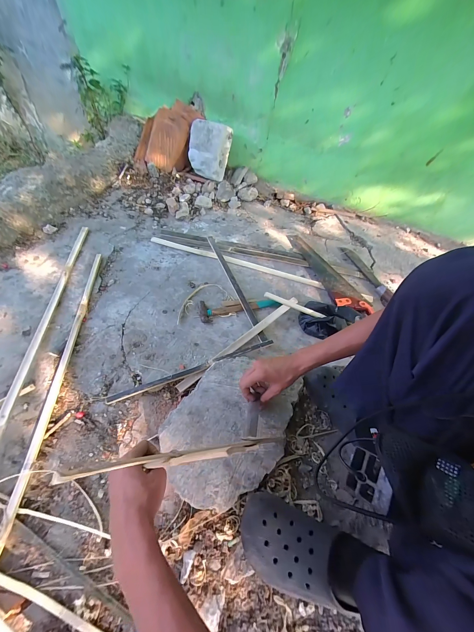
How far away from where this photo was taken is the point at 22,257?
0.905m

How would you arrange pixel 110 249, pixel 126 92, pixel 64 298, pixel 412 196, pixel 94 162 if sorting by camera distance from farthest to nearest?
pixel 126 92
pixel 94 162
pixel 412 196
pixel 110 249
pixel 64 298

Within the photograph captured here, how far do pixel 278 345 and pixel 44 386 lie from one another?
0.639m

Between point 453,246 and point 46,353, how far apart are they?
1676 millimetres

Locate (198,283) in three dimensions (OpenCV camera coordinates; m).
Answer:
(-0.141, -0.117, 0.886)

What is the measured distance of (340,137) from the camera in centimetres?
107.0

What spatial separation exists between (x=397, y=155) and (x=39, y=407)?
151.6 cm

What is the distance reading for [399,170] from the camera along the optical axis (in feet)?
3.449

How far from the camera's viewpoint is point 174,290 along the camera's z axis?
34.06 inches

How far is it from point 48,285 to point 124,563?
33.37 inches

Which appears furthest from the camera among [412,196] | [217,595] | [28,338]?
[412,196]

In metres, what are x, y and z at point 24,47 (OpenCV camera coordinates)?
(-1.387, -1.751, 1.590)

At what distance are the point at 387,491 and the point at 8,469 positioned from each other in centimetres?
71.2

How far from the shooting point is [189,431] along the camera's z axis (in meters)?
0.526

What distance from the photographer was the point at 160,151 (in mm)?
1381

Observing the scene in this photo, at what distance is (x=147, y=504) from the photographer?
12.69 inches

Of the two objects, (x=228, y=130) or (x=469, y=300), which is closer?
(x=469, y=300)

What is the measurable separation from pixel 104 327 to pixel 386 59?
1310 mm

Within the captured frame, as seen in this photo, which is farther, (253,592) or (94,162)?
(94,162)

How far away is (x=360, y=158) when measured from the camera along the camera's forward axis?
1068 mm

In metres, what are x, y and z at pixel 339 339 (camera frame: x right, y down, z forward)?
(0.217, 0.050, 0.516)

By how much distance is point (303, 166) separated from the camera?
1.222m

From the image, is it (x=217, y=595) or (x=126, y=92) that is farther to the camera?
(x=126, y=92)
